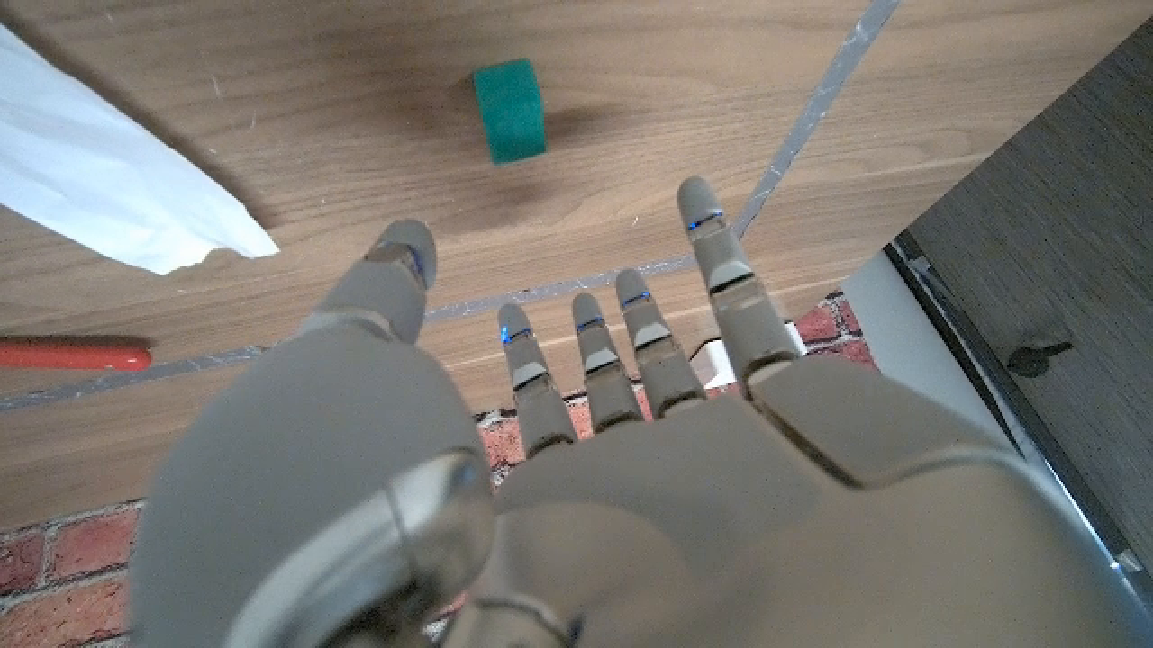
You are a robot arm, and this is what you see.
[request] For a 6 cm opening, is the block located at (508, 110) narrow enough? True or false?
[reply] True
